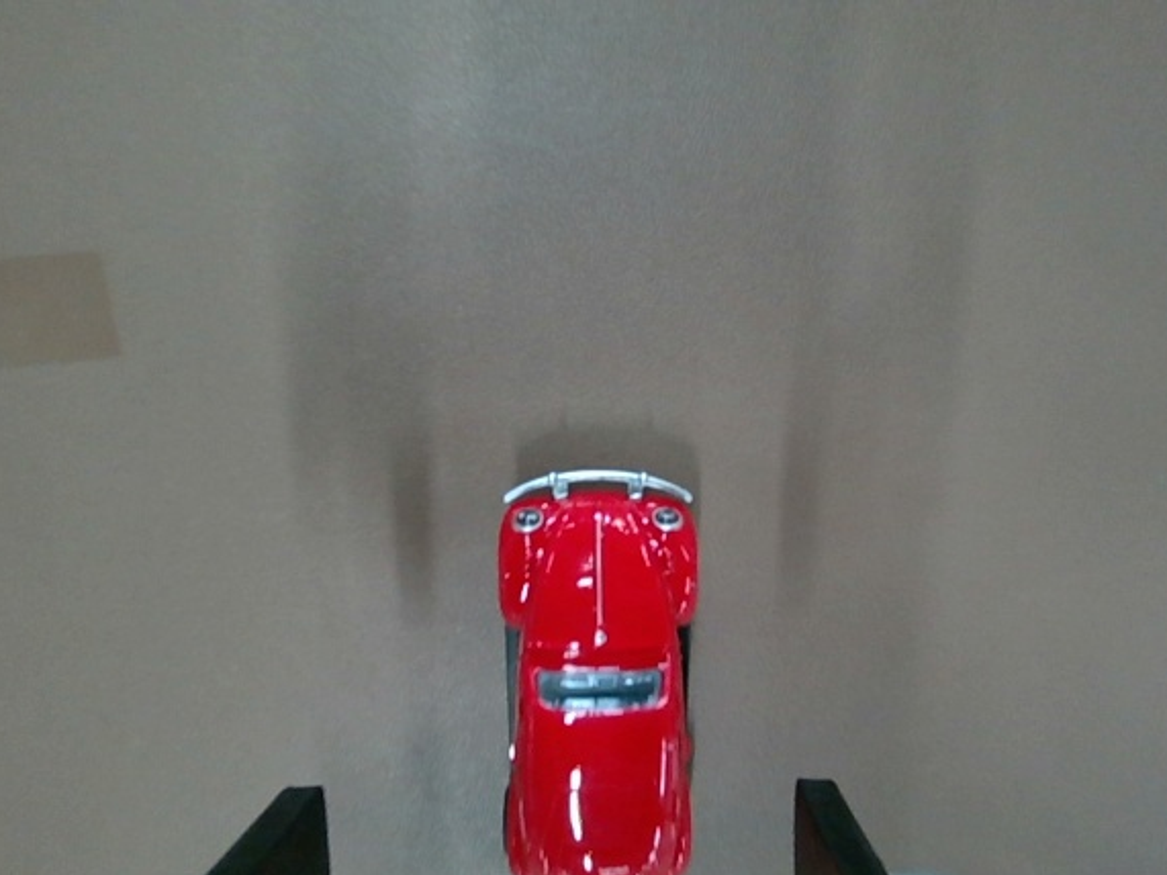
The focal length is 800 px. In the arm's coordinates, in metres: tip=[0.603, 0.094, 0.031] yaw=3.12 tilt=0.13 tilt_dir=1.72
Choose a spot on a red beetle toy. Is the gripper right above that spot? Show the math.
Red beetle toy: pixel (595, 704)
Spot straight below the gripper: (566, 789)
Error right in the picture ≈ 0.007 m
Error up in the picture ≈ 0.019 m
Picture right, in the arm's axes = (cos(yaw), sin(yaw)) = (cos(3.12), sin(3.12)) = (-1.000, 0.022)
Picture up, in the arm's axes = (-sin(yaw), cos(yaw)) = (-0.022, -1.000)
Move = error right * picture right + error up * picture up = 0.007 * (-1.000, 0.022) + 0.019 * (-0.022, -1.000) = (-0.007, -0.019) m
New position = tip + move = (0.603, 0.094) + (-0.007, -0.019) = (0.596, 0.075) m
Distance to move = sqrt((-0.007)^2 + (-0.019)^2) = 0.02025 m
Lined up (within 0.02 m)? 0.02025 >= 0.02, so no
